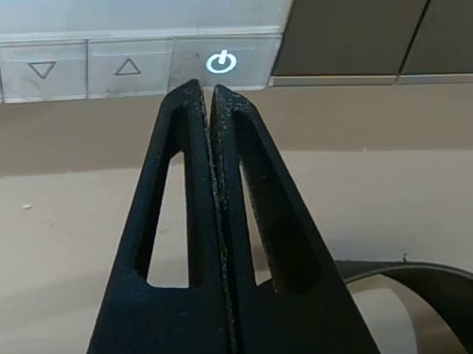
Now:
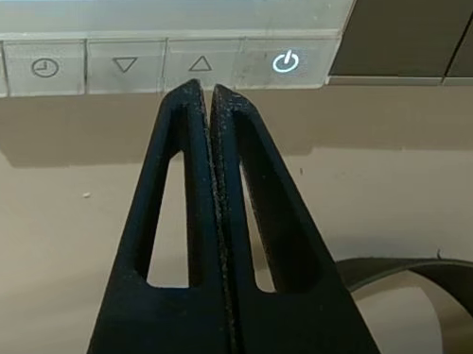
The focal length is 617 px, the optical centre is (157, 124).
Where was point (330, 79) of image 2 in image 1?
[273, 80]
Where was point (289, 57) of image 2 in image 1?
[224, 57]
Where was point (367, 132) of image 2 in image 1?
[324, 134]
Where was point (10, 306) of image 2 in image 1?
out of view
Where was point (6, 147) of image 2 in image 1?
out of view
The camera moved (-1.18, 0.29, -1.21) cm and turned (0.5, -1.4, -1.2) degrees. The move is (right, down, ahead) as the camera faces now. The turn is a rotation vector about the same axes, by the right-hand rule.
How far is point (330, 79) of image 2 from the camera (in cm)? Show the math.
In image 1: (273, 80)
Lens distortion: small
With the camera's turn undone = (273, 80) rotated by (-0.5, 1.4, 1.2) degrees = (289, 88)
Shift in x = 289 − 330 = -41 px
Pixels from centre = 289 − 157 = 132 px
Depth = (focal length × move right − pixels from centre × move ahead) ÷ shift = (617 × (-1.18) − 132 × (-1.21)) ÷ (-41) = (-728.06 − (-159.72)) ÷ (-41) = -568.34 ÷ (-41) = 13.9 cm
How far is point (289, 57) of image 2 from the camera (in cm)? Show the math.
In image 1: (224, 57)
Lens distortion: small
With the camera's turn undone = (224, 57) rotated by (-0.5, 1.4, 1.2) degrees = (241, 64)
Shift in x = 241 − 289 = -48 px
Pixels from centre = 241 − 157 = 84 px
Depth = (focal length × move right − pixels from centre × move ahead) ÷ shift = (617 × (-1.18) − 84 × (-1.21)) ÷ (-48) = (-728.06 − (-101.64)) ÷ (-48) = -626.42 ÷ (-48) = 13.1 cm
